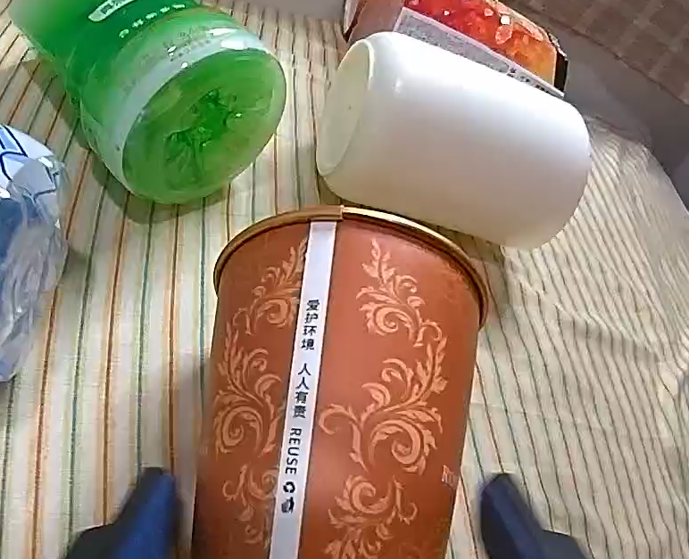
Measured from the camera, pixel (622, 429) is 0.22 m away.
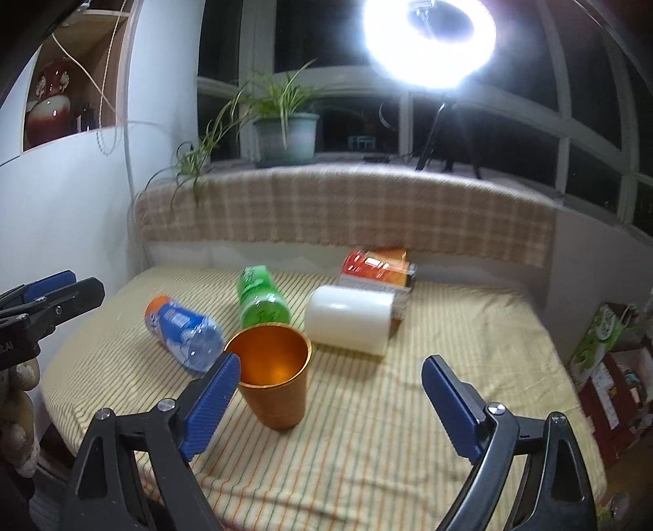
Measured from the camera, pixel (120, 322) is 0.34 m away.
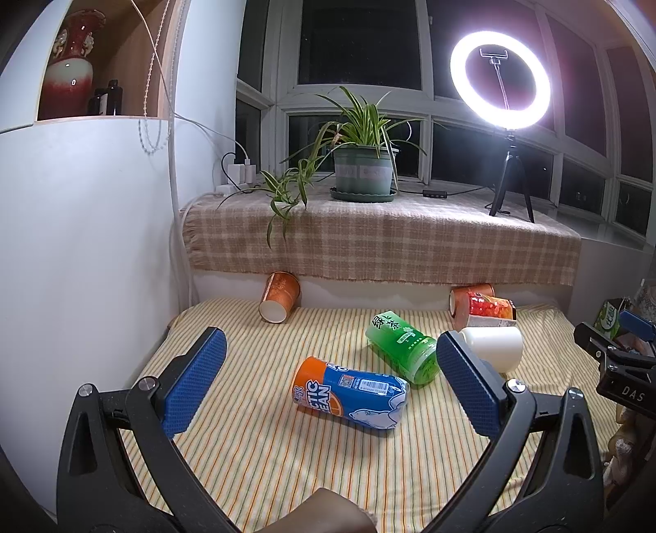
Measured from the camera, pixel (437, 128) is 1.03 m away.
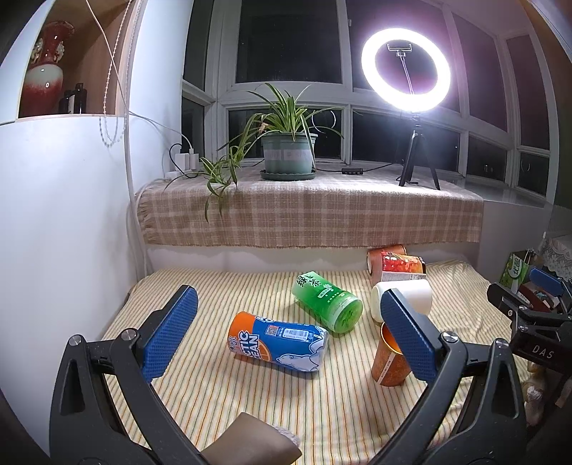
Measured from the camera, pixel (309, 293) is 0.35 m away.
